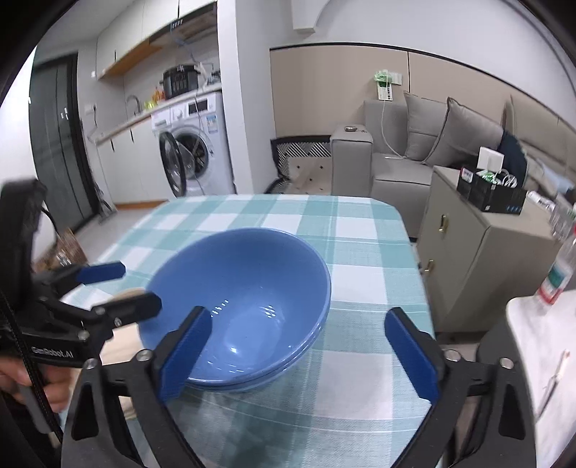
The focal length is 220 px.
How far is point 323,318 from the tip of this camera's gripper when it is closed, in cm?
2.2

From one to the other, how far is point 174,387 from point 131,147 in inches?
86.24

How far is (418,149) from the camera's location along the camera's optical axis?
3.736 ft

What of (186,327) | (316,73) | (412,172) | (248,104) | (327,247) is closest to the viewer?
(186,327)

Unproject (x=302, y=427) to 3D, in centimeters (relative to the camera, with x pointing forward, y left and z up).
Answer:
(15.3, -0.3, -16.4)

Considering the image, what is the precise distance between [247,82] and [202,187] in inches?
30.43

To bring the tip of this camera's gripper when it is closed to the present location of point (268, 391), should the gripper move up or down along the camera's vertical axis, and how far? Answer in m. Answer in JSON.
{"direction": "down", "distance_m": 0.106}

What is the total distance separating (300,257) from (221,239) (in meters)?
0.092

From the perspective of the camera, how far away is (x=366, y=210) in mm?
474

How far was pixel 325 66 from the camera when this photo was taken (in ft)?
3.913

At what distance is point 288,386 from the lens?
0.626ft

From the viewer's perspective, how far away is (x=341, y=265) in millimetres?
334

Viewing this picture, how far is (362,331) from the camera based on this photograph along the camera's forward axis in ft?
0.780

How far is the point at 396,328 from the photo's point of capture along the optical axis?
9.2 centimetres

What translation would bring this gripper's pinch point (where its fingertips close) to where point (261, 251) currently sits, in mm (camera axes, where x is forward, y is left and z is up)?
(107, 41, 34)

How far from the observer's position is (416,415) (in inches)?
5.71

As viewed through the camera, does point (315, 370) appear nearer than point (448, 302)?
Yes

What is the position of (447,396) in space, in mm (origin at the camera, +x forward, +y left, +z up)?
(44, -45, -45)

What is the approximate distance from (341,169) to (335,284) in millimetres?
764

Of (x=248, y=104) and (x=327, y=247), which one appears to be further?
(x=248, y=104)

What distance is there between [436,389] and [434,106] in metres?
1.530

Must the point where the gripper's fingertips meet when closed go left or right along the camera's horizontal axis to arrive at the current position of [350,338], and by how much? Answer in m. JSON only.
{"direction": "right", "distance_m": 0.057}

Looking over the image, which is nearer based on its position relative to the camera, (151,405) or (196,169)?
(151,405)

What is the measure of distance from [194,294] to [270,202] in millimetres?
360

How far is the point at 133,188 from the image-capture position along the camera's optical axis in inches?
66.46

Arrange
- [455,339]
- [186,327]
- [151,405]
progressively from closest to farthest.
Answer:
[151,405]
[186,327]
[455,339]

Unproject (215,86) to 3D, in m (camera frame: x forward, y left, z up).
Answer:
(1.005, 0.505, 0.992)
